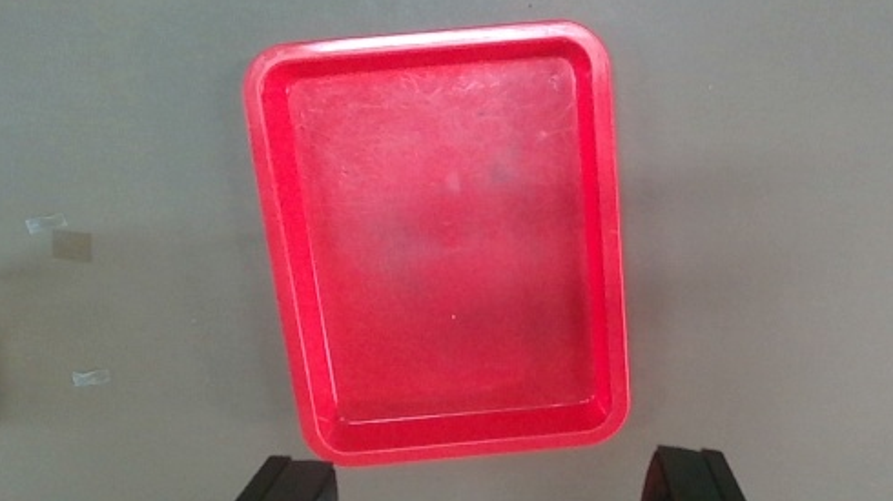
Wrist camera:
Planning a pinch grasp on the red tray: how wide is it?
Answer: 263 mm
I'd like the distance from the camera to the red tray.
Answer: 546 mm
